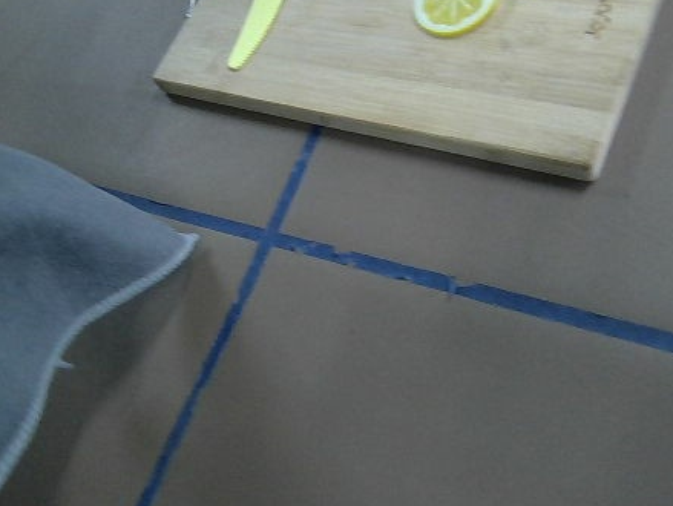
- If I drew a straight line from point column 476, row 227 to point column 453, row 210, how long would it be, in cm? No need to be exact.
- That's roughly 2 centimetres.
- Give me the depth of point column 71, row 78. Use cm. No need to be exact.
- It's roughly 60 centimetres from the lens.
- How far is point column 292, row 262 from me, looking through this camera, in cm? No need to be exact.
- 44 centimetres.
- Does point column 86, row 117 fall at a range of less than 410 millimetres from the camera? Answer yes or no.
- no
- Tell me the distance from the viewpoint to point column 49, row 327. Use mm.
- Maybe 416 millimetres.
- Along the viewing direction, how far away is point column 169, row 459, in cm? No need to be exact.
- Its depth is about 41 centimetres.
